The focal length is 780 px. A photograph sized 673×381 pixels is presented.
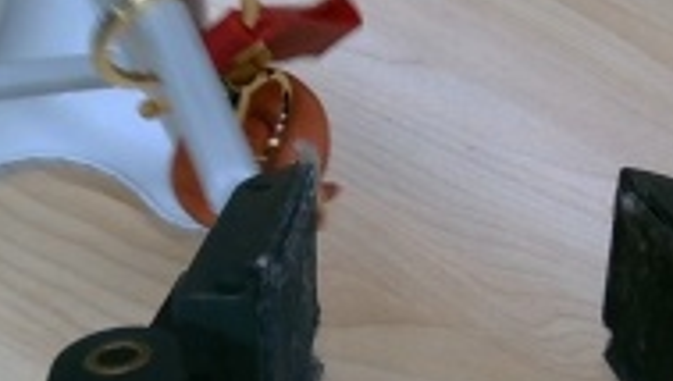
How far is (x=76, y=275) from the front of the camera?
0.306 m

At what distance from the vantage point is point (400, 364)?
31.0cm

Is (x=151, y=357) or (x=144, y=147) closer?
(x=151, y=357)

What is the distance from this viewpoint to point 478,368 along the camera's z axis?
31.2 cm

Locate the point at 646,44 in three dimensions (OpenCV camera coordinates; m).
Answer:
(0.139, -0.066, 0.338)

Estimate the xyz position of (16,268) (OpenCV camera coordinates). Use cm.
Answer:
(-12.1, 3.0, 30.6)

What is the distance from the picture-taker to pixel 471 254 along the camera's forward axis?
319mm

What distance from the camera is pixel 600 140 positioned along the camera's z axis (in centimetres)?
33.0

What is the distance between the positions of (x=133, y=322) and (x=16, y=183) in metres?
0.070

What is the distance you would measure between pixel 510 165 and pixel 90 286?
0.578 feet

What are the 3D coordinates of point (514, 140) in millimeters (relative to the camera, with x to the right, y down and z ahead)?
(77, -21, 327)

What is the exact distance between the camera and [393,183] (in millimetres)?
320

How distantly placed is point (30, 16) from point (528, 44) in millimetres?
205

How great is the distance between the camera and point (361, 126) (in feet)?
1.060

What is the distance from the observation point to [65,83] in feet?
0.562

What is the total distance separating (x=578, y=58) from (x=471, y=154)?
6.6 cm

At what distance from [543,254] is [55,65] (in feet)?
0.713

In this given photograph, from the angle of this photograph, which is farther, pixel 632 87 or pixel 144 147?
pixel 632 87

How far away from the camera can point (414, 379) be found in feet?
1.015

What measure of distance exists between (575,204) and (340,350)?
11.7 centimetres

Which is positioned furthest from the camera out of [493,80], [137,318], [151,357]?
[493,80]

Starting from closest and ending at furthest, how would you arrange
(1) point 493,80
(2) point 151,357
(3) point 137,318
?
1. (2) point 151,357
2. (3) point 137,318
3. (1) point 493,80
